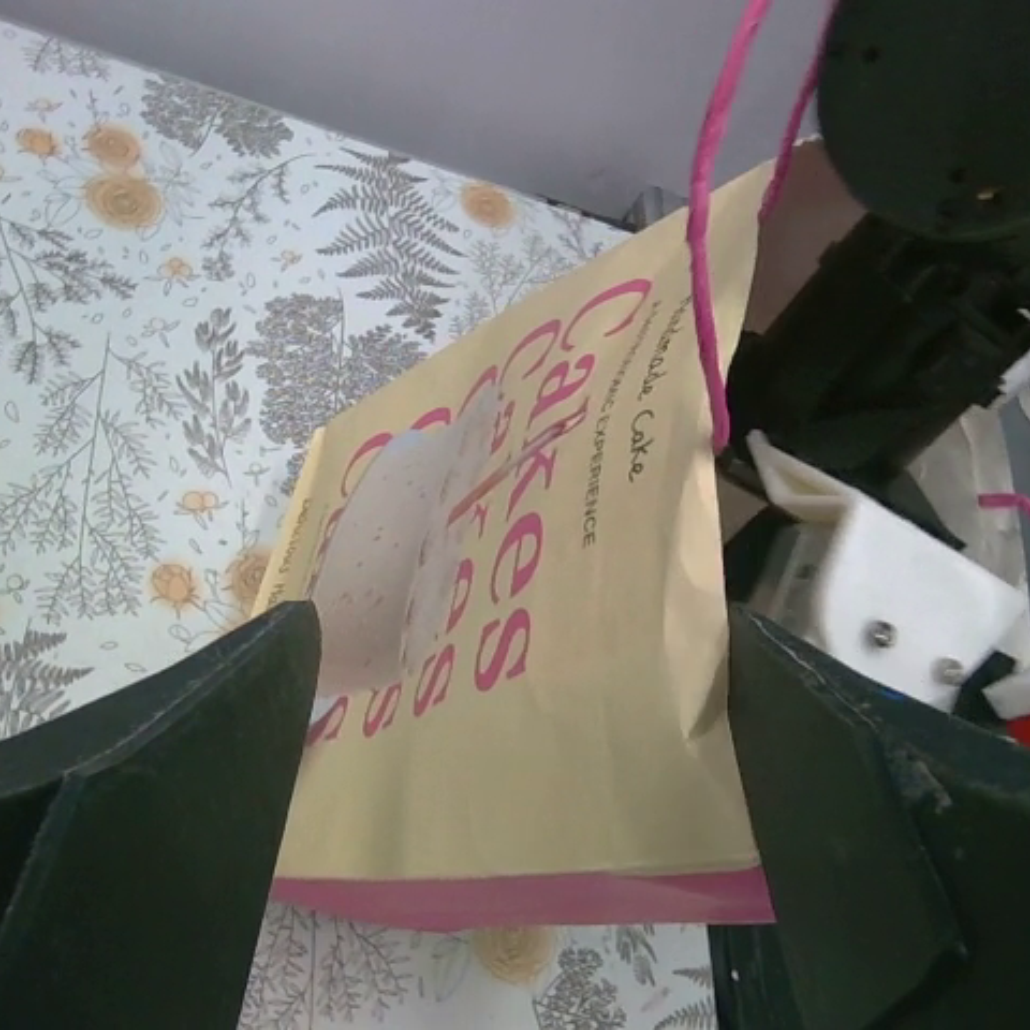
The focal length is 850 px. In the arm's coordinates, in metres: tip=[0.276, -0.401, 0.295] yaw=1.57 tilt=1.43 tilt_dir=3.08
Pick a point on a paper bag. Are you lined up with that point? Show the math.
Paper bag: pixel (503, 526)
Going straight down, the gripper lands at: (277, 854)
Gap right in the picture ≈ 0.014 m
Gap up in the picture ≈ 0.045 m
Picture right, in the arm's axes = (cos(yaw), sin(yaw)) = (cos(1.57), sin(1.57)) = (0.001, 1.000)
Picture up, in the arm's axes = (-sin(yaw), cos(yaw)) = (-1.000, 0.001)
Move = gap right · picture right + gap up · picture up = 0.014 · (0.001, 1.000) + 0.045 · (-1.000, 0.001) = (-0.045, 0.014) m
Goal = tip + move = (0.276, -0.401) + (-0.045, 0.014) = (0.231, -0.387) m
Length of the move = √((-0.045)² + 0.014²) = 0.047 m
Lined up (within 0.02 m)? 0.047 ≥ 0.02, so no
